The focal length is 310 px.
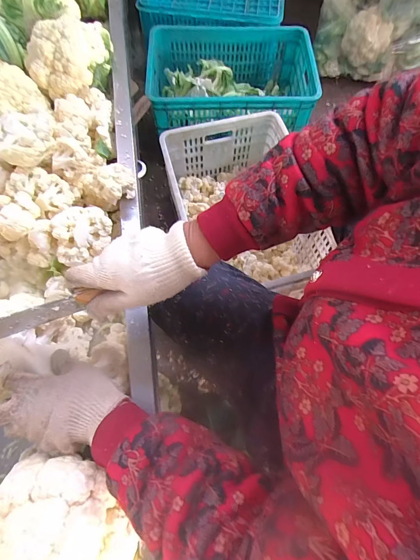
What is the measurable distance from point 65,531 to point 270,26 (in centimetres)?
137.2

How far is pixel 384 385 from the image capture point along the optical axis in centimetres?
15.6

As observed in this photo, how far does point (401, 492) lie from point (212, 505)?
0.168m

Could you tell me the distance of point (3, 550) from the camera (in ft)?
0.998

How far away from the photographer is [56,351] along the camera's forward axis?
1.436 feet

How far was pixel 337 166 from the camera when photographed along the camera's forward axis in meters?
0.290

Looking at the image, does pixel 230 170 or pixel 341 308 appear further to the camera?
pixel 230 170

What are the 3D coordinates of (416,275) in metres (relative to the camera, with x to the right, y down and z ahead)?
(0.127, -0.003, 0.188)

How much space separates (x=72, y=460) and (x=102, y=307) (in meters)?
0.184

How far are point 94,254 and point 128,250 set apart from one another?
198 mm

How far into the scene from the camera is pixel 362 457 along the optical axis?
0.178 m

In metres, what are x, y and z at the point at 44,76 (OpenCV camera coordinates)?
(-0.328, -0.403, 0.612)

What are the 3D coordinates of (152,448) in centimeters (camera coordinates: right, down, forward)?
(-5.7, 16.8, 31.0)

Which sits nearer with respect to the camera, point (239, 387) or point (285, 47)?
point (239, 387)

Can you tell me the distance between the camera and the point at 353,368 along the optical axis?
18.0 cm

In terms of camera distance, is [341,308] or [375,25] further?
[375,25]

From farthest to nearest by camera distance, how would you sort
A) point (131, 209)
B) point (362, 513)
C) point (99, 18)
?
point (99, 18)
point (131, 209)
point (362, 513)

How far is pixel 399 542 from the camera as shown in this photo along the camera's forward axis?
0.126 meters

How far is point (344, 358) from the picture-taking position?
190mm

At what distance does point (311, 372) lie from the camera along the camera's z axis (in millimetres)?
238

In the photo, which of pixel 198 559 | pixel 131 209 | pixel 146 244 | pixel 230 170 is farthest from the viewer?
pixel 230 170

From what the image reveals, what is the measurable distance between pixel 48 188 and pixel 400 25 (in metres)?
1.490
